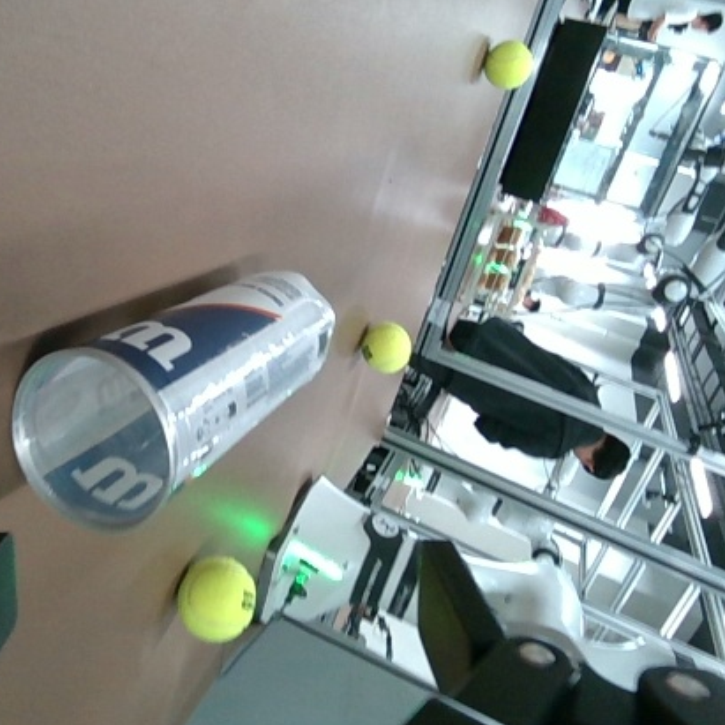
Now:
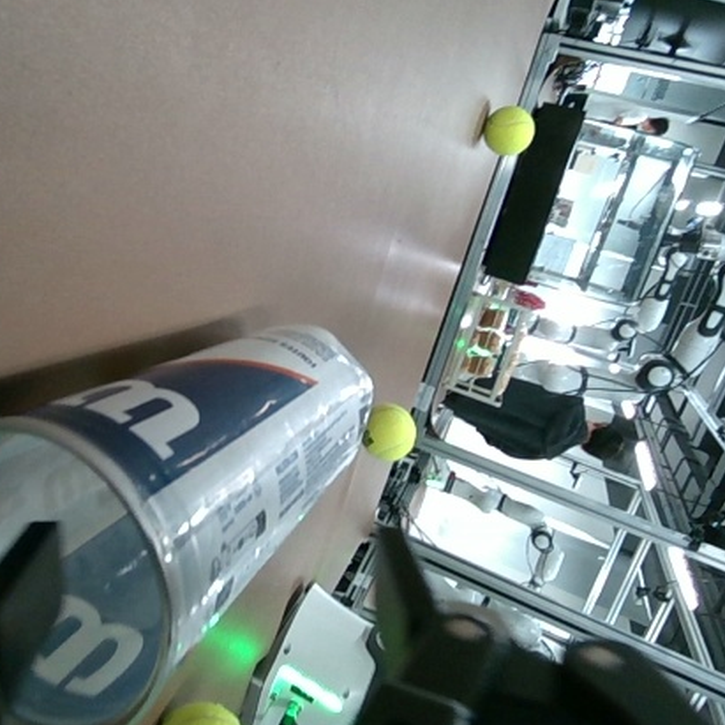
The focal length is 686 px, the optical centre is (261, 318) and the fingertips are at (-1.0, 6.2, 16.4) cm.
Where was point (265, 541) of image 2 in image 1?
[237, 422]
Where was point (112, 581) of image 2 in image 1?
[141, 448]
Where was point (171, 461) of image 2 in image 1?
[172, 372]
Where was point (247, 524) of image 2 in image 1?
[222, 409]
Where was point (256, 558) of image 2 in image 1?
[231, 431]
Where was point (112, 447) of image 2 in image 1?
[137, 363]
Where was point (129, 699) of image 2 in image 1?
[149, 508]
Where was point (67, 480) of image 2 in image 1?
[111, 385]
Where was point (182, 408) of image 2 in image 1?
[180, 339]
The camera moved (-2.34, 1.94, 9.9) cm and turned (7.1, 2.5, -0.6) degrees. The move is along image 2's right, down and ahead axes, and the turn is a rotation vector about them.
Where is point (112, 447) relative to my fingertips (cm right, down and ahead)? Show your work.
Match in image 1: (137, 363)
Lens distortion: small
With the camera's turn undone = (137, 363) rotated by (-7.1, -2.5, 0.6) degrees = (103, 449)
Disparity in x = 103 - 112 = -9 px, too small to triangulate
Estimated depth ~ 15.7 cm
Right of the camera = (x - centre x) * depth / focal length = (112 - 261) * 15.7 / 686 = -3.4 cm
Down from the camera = (y - centre y) * depth / focal length = (447 - 318) * 15.7 / 686 = 3.0 cm
Offset = (right, down, depth) - fingertips = (-3.4, 3.0, 15.7) - (-1.0, 6.2, 16.4) = (-2.4, -3.2, -0.7) cm
Between the fingers? no
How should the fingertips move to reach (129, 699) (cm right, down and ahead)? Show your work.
Match in image 1: (149, 508)
Lens distortion: small
With the camera's turn undone = (149, 508) rotated by (-7.1, -2.5, 0.6) degrees = (110, 604)
Disparity in y = 604 - 699 = -95 px
Pixels from centre = 604 - 318 = 286 px
Depth = (focal length * move down - pixels from centre * move ahead) / disparity = (686 * 1.94 - 286 * 9.9) / (-95) = (1330.84 - 2831.4) / (-95) = -1500.56 / (-95) = 15.8 cm
Right of the camera = (x - centre x) * depth / focal length = (129 - 261) * 15.8 / 686 = -3.0 cm
Down from the camera = (y - centre y) * depth / focal length = (699 - 318) * 15.8 / 686 = 8.8 cm
Offset = (right, down, depth) - fingertips = (-3.0, 8.8, 15.8) - (-1.0, 6.2, 16.4) = (-2.0, 2.6, -0.6) cm
Between the fingers? no
